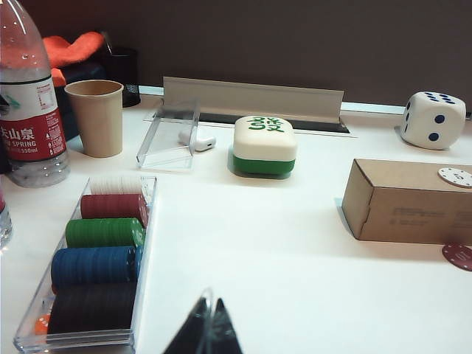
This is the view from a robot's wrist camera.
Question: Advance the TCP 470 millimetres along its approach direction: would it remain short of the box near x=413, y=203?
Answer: no

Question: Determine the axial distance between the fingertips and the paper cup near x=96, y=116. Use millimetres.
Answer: 362 millimetres

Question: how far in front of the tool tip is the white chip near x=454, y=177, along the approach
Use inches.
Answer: 9.7 inches

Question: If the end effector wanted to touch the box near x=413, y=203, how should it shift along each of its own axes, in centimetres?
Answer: right 18.0 centimetres, then down 10.8 centimetres, then forward 22.2 centimetres

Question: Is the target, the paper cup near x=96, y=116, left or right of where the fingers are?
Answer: left

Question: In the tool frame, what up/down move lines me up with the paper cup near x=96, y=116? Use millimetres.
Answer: down 64 millimetres

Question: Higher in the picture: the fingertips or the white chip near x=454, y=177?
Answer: the white chip near x=454, y=177

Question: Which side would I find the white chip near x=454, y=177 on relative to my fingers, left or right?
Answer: right

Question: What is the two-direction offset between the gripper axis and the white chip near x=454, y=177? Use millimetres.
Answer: right 230 millimetres, then down 92 millimetres

